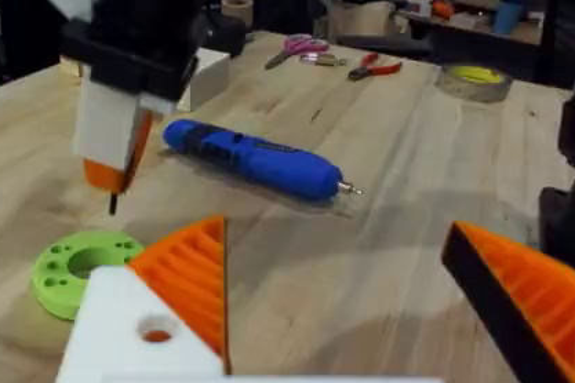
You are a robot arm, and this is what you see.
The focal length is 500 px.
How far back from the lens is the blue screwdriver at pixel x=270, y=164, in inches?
19.9 inches

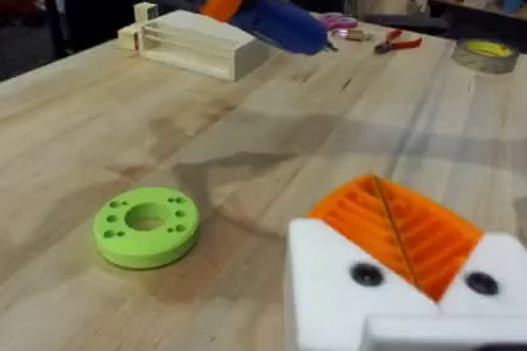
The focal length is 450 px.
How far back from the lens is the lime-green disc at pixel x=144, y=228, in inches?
15.6 inches

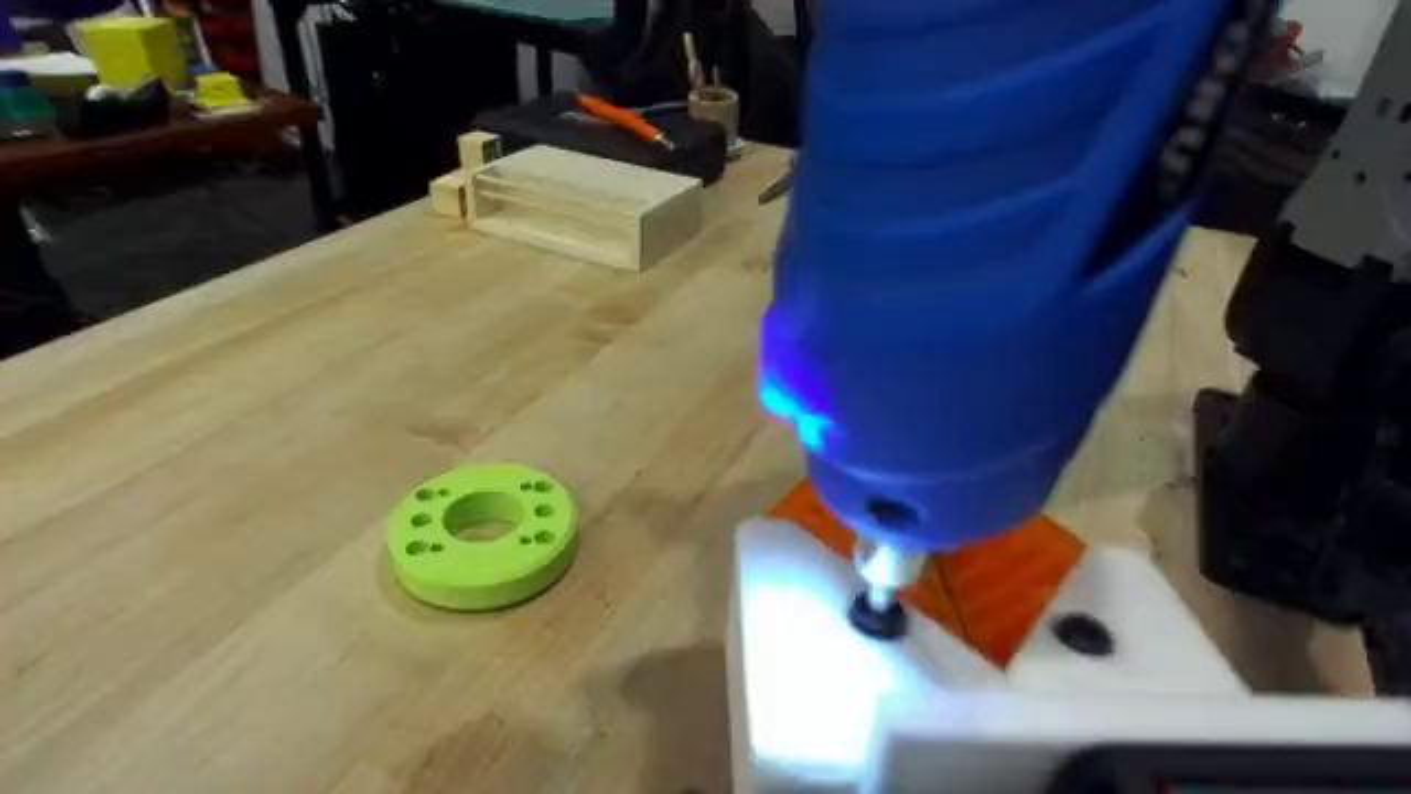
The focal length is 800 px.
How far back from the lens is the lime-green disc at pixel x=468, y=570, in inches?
14.1 inches

